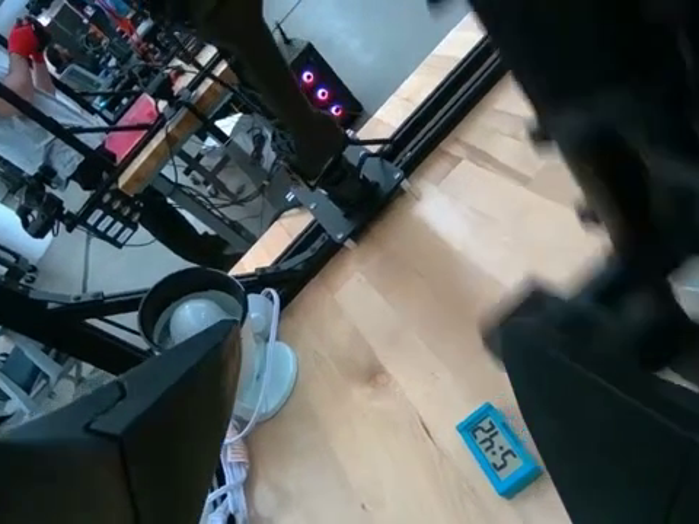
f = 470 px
Q1. Which object, pixel (654, 399) or pixel (15, 256), has more distance to the camera?
A. pixel (654, 399) B. pixel (15, 256)
A1. B.

Q2. Which object, pixel (114, 184) or pixel (305, 58), has more distance to the camera?
A. pixel (114, 184) B. pixel (305, 58)
A2. B.

Q3. Which object, pixel (388, 211) or pixel (236, 134), has more distance to the camera?
A. pixel (236, 134) B. pixel (388, 211)
A3. A.

Q4. Distance of pixel (677, 211) from the lens?
A. 0.06m B. 0.10m C. 0.26m D. 0.16m
A4. D.

Q5. From pixel (388, 211), how far is pixel (114, 184)?
A. 0.93m B. 1.51m
A5. B.

